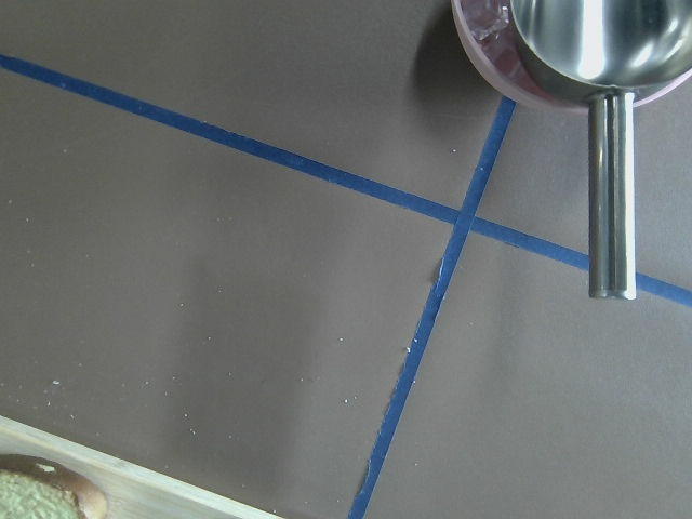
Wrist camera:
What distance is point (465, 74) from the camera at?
33.0 centimeters
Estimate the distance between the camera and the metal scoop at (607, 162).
23.1 centimeters
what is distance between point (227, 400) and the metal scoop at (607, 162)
27.5 centimeters
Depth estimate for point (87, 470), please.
33.9 centimeters
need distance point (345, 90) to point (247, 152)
7.8 centimeters
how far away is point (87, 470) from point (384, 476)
20.3 centimeters
